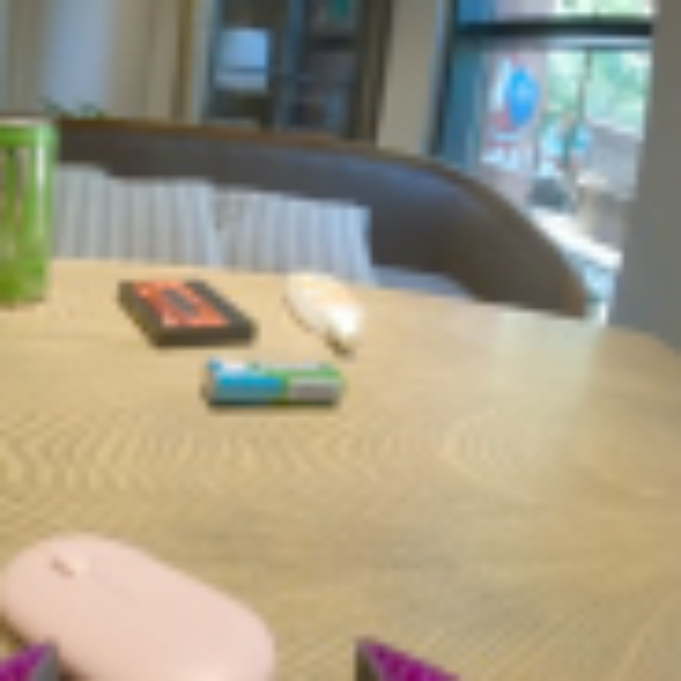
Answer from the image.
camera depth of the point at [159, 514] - 27.3 cm
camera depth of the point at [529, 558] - 29.6 cm
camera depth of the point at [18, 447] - 29.5 cm
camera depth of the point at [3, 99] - 243.0 cm
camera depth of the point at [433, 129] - 236.6 cm
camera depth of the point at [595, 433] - 45.8 cm
